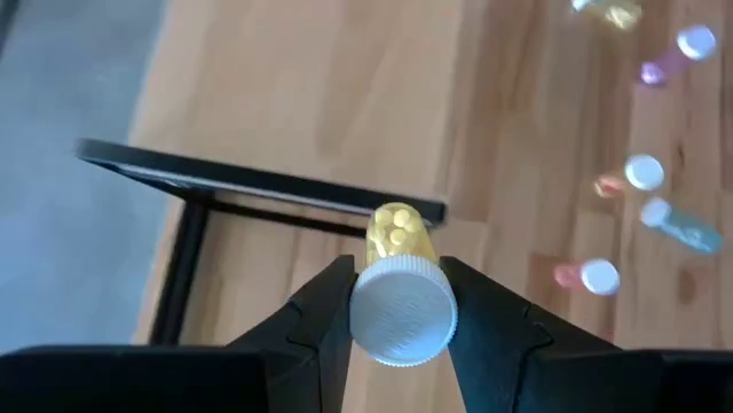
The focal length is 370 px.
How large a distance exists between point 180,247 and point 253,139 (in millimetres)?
183

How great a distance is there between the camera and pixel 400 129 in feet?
0.749

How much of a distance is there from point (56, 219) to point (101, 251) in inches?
7.73

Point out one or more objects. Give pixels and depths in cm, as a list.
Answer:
- yellow bottle (399,236): 10.3 cm
- white cap (402,313): 8.3 cm

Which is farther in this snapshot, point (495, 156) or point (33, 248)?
point (33, 248)

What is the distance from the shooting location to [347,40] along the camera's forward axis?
238mm

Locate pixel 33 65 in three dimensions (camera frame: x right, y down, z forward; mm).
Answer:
(-1210, -517, 1326)

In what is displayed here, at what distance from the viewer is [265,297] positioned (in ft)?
1.171

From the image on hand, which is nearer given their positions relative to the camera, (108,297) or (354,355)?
(354,355)

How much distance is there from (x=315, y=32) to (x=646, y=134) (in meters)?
0.350

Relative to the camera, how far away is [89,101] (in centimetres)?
130.0

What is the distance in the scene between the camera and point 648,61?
15.33 inches

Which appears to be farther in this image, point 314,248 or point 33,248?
point 33,248

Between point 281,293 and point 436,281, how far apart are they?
0.983 ft

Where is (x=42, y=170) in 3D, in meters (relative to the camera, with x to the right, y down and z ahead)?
(-1.118, -0.133, 1.258)

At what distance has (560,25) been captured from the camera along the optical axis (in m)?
0.398

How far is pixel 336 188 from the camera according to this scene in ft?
0.626

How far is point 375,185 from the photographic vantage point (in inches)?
8.78
